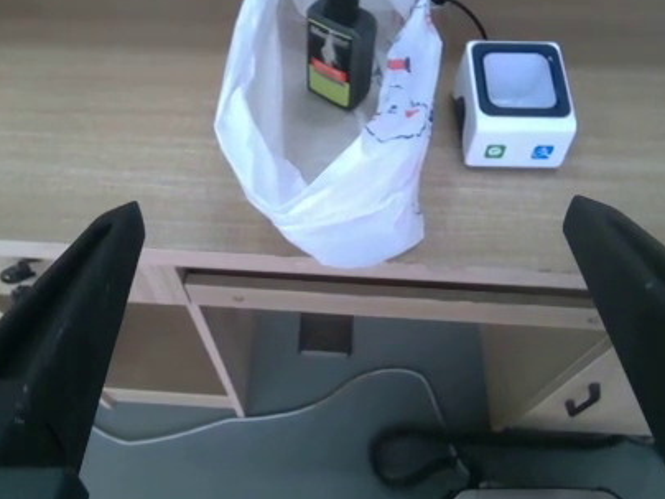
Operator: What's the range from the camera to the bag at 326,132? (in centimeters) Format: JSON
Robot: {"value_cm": 55.8}
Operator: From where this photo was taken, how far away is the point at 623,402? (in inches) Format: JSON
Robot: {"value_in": 33.9}
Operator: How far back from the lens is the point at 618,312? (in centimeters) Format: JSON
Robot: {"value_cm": 11.4}
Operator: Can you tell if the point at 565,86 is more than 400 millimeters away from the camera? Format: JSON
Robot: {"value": true}
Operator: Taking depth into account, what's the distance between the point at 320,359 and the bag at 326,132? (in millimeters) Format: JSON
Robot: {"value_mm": 708}
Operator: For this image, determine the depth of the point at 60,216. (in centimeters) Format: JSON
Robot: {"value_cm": 48.8}
